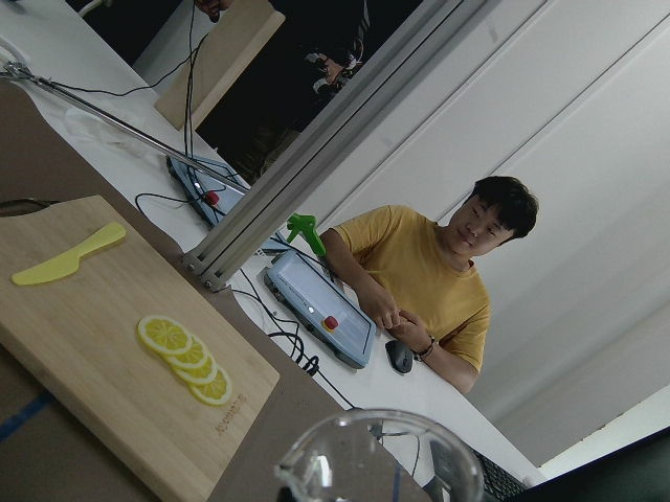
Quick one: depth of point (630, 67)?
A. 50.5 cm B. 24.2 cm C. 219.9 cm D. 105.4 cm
C. 219.9 cm

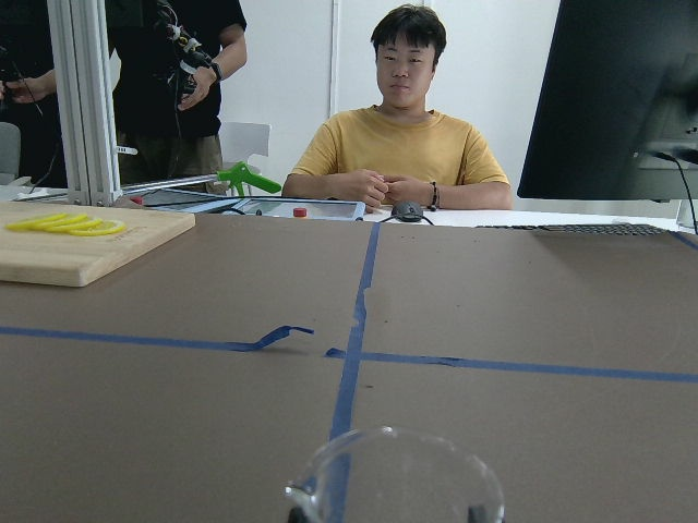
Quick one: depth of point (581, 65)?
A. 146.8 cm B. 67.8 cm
B. 67.8 cm

